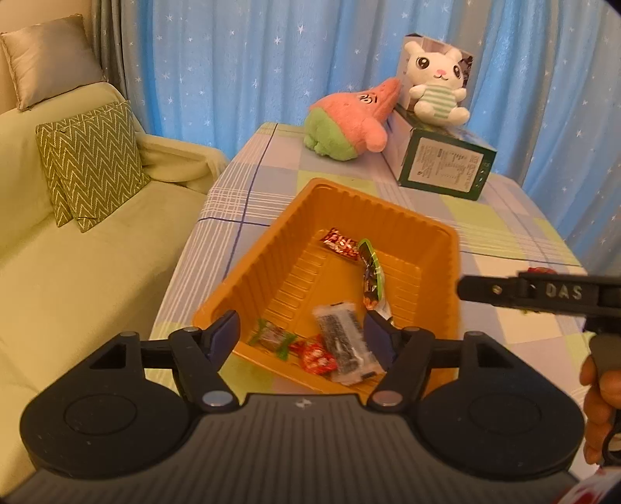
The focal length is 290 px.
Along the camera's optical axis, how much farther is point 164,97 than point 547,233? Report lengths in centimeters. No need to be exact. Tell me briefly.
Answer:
Roughly 51 centimetres farther from the camera.
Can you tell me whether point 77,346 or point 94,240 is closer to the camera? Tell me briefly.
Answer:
Should be point 77,346.
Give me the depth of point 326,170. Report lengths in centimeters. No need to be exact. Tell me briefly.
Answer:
I'd say 55 centimetres.
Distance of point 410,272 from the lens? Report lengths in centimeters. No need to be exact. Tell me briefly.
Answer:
The depth is 38 centimetres.
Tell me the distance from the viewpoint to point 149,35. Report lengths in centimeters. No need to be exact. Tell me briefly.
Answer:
83 centimetres or so.
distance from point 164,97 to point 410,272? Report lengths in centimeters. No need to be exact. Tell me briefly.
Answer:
Best guess: 119 centimetres.
